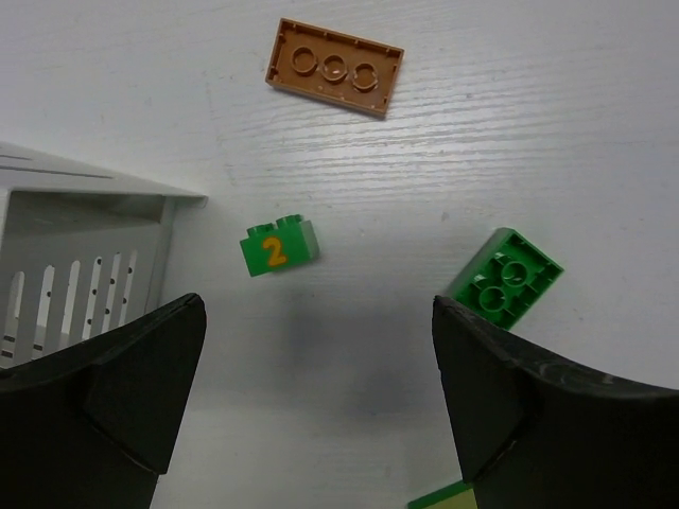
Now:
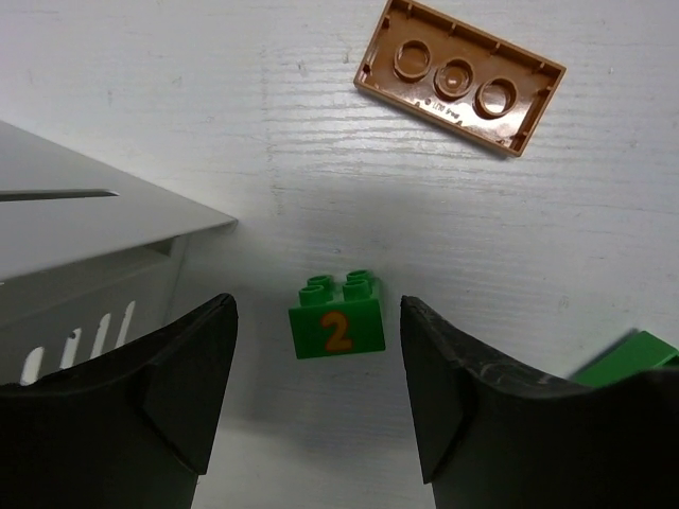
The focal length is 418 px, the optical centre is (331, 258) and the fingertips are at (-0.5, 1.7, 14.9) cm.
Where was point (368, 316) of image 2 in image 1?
[295, 236]
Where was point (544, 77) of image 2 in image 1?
[393, 58]
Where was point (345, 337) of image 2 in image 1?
[281, 255]
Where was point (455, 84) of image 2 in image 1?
[337, 73]
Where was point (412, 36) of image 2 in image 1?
[300, 45]
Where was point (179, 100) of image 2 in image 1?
[152, 114]
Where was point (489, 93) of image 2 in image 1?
[360, 75]
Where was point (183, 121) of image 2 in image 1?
[156, 129]
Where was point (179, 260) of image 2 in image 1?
[169, 228]
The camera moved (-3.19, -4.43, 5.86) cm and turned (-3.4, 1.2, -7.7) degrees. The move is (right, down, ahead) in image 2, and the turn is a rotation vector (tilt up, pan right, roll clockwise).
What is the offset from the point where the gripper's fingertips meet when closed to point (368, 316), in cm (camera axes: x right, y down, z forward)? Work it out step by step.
In image 1: (295, 236)
Lens distortion: small
Without the rotation = (295, 236) rotated by (3.4, -1.2, 7.7) degrees = (291, 206)
Disparity in y = 206 - 316 = -110 px
Pixels from centre = 206 - 258 = -52 px
Depth = (focal length * move down - pixels from centre * move ahead) / disparity = (418 * (-4.43) - (-52) * 5.86) / (-110) = (-1851.74 - (-304.72)) / (-110) = -1547.02 / (-110) = 14.1 cm
Right of the camera = (x - centre x) * depth / focal length = (368 - 331) * 14.1 / 418 = 1.2 cm
Down from the camera = (y - centre y) * depth / focal length = (316 - 258) * 14.1 / 418 = 2.0 cm
From the fingertips = (right, down, depth) - fingertips = (1.2, 2.0, 14.1) - (-0.5, 1.7, 14.9) = (1.7, 0.3, -0.8) cm
Between the fingers? yes
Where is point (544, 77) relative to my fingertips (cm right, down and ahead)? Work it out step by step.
In image 1: (393, 58)
Lens distortion: small
Without the rotation = (393, 58) rotated by (3.4, -1.2, 7.7) degrees = (414, 37)
Disparity in x = 414 - 544 = -130 px
Pixels from centre = 414 - 331 = 83 px
Depth = (focal length * move right - pixels from centre * move ahead) / disparity = (418 * (-3.19) - 83 * 5.86) / (-130) = (-1333.42 - 486.38) / (-130) = -1819.8 / (-130) = 14.0 cm
Right of the camera = (x - centre x) * depth / focal length = (544 - 331) * 14.0 / 418 = 7.1 cm
Down from the camera = (y - centre y) * depth / focal length = (77 - 258) * 14.0 / 418 = -6.1 cm
From the fingertips = (right, down, depth) - fingertips = (7.1, -6.1, 14.0) - (-0.5, 1.7, 14.9) = (7.6, -7.8, -0.9) cm
Between the fingers? no
